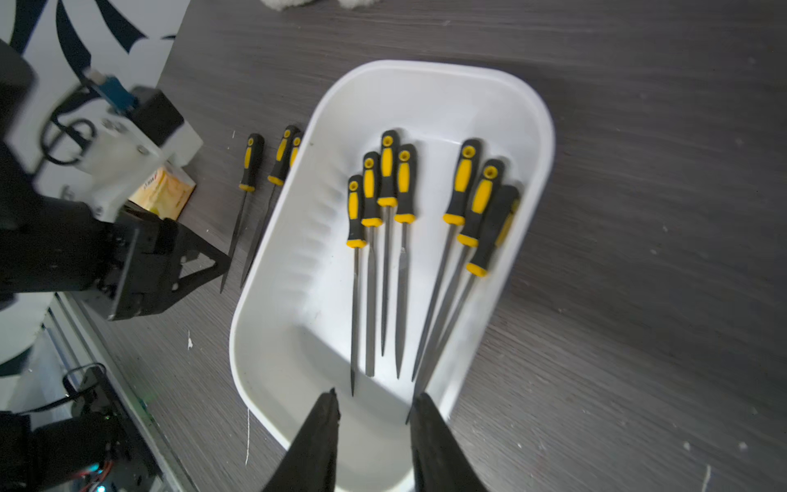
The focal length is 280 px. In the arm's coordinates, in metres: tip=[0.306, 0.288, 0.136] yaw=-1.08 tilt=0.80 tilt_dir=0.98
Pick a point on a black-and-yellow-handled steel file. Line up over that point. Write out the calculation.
Black-and-yellow-handled steel file: pixel (465, 171)
Spot straight below the gripper: (451, 359)
Gap right in the image ≈ 0.020 m
Gap up in the image ≈ 0.124 m
Image right, in the arm's axes = (cos(yaw), sin(yaw)) = (cos(-1.08), sin(-1.08)) = (0.471, -0.882)
Image up, in the arm's axes = (-sin(yaw), cos(yaw)) = (0.882, 0.471)
Move = gap right × image right + gap up × image up = 0.020 × (0.471, -0.882) + 0.124 × (0.882, 0.471) = (0.119, 0.041) m
Goal = tip + move = (0.306, 0.288) + (0.119, 0.041) = (0.425, 0.329) m
Length of the move = √(0.119² + 0.041²) = 0.126 m
Lined up before moving (within 0.02 m)? 0.126 ≥ 0.02, so no
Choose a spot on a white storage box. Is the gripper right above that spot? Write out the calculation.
White storage box: pixel (444, 105)
Spot straight below the gripper: (451, 359)
Gap right in the image ≈ 0.011 m, after correcting for the viewing angle (in raw pixels, the point is left of the landing spot)
Gap up in the image ≈ 0.163 m
Image right, in the arm's axes = (cos(yaw), sin(yaw)) = (cos(-1.08), sin(-1.08)) = (0.471, -0.882)
Image up, in the arm's axes = (-sin(yaw), cos(yaw)) = (0.882, 0.471)
Move = gap right × image right + gap up × image up = 0.011 × (0.471, -0.882) + 0.163 × (0.882, 0.471) = (0.149, 0.067) m
Goal = tip + move = (0.306, 0.288) + (0.149, 0.067) = (0.455, 0.355) m
Length of the move = √(0.149² + 0.067²) = 0.163 m
Lined up (within 0.02 m)? 0.163 ≥ 0.02, so no
